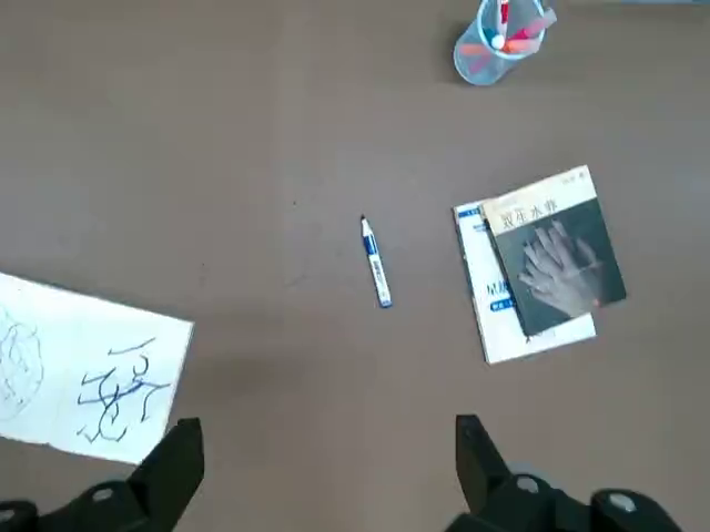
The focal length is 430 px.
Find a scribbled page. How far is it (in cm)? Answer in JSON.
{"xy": [100, 396], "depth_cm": 58.2}
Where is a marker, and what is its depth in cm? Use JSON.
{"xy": [368, 237], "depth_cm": 62.0}
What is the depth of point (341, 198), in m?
0.62
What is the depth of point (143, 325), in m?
0.59
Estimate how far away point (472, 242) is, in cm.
62.5
